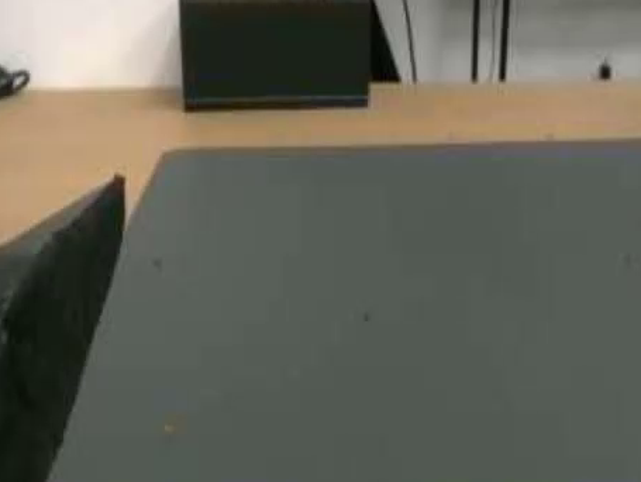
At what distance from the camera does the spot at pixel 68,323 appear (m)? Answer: 0.112 m
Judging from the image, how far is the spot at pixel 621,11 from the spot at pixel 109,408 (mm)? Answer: 3208 mm
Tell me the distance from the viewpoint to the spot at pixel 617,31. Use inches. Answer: 120.9 in
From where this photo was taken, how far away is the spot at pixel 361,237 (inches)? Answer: 17.8 in
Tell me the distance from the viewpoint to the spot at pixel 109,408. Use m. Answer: 0.312 m
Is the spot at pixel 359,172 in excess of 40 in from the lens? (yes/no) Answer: no
